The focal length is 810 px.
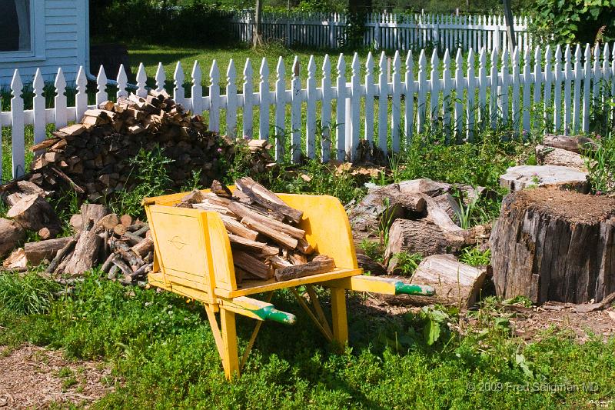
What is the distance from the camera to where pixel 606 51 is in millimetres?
11375

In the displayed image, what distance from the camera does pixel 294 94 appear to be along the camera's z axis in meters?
8.38

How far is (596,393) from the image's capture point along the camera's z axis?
4137 mm

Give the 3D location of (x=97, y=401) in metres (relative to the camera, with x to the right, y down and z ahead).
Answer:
(-1.03, 0.96, 3.97)

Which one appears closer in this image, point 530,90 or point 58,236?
point 58,236

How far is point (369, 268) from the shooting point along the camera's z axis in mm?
5652

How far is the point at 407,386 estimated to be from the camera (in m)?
4.04

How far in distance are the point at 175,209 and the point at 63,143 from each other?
2695mm

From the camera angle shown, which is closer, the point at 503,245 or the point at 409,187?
the point at 503,245

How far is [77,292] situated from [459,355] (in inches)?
96.0

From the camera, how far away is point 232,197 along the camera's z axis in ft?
16.4

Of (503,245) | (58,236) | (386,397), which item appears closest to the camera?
(386,397)

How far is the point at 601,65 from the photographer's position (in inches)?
509

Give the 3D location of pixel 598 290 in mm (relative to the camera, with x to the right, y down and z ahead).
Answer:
(1906, 559, 5297)

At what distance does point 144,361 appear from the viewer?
4305 mm

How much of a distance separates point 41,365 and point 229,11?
24471 mm

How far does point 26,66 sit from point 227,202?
996 centimetres

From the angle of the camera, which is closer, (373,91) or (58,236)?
(58,236)

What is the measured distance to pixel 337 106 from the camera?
868 cm

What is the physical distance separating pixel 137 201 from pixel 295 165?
77.9 inches

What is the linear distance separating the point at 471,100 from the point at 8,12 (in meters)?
8.27

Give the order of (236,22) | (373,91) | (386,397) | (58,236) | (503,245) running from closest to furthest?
(386,397)
(503,245)
(58,236)
(373,91)
(236,22)

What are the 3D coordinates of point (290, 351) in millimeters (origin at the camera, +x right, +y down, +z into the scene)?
(-91, 806, 4441)
